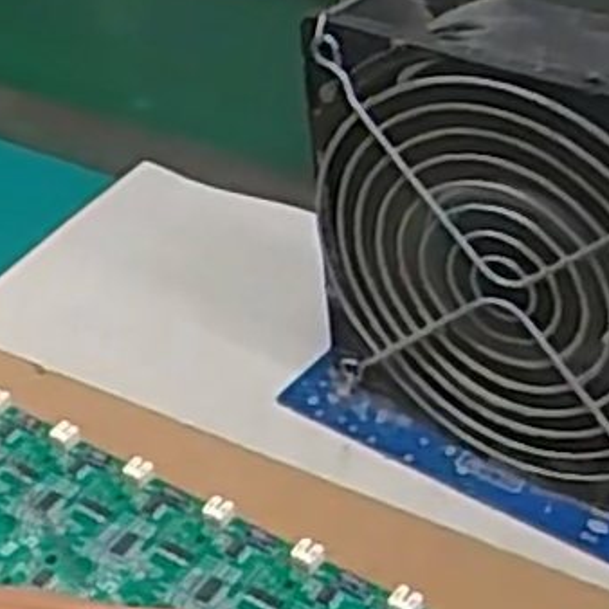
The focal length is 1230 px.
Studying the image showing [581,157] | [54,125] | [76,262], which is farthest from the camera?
[54,125]

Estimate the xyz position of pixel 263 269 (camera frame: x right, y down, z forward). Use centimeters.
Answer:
(-1.4, -1.2, 42.5)

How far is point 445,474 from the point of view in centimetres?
34.3

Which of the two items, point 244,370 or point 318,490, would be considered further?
point 244,370

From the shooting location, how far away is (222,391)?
14.84 inches

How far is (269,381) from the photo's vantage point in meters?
0.380

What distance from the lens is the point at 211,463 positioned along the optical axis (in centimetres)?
35.3

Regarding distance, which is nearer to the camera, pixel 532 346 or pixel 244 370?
pixel 532 346

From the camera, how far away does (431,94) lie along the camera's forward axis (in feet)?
0.934

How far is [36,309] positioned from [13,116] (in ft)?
0.484

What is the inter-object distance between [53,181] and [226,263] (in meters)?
0.095

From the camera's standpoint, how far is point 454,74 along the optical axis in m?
0.278

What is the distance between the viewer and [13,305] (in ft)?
1.382

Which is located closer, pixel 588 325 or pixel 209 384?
pixel 588 325

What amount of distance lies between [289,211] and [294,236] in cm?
1.7

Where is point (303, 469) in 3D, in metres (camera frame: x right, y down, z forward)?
(0.000, 0.046, 0.349)

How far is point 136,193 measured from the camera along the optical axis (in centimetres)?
47.1

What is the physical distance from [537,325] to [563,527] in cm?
5.7

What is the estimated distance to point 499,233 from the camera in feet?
0.972

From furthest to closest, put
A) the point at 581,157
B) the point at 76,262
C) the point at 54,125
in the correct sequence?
the point at 54,125
the point at 76,262
the point at 581,157

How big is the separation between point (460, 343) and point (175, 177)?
0.186 m

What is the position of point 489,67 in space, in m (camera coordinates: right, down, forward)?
(0.041, -0.053, 0.273)
